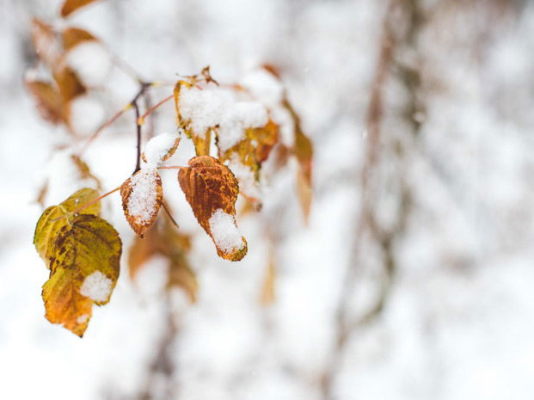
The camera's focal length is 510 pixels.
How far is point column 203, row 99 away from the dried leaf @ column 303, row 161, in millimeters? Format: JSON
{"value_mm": 66}

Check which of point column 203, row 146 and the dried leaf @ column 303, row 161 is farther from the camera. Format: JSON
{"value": "dried leaf @ column 303, row 161"}

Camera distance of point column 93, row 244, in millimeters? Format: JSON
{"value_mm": 135}

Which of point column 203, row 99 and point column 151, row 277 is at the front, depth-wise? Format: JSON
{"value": "point column 203, row 99"}

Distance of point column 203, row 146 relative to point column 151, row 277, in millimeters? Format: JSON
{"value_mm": 129}

